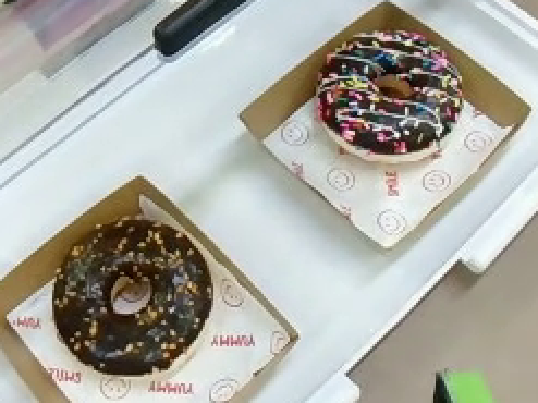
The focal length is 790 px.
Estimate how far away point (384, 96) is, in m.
0.478
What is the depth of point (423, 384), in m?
0.430
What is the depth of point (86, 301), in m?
0.439
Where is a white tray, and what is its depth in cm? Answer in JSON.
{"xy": [149, 116], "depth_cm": 53.1}
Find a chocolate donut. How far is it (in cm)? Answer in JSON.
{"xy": [144, 340], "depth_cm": 42.5}
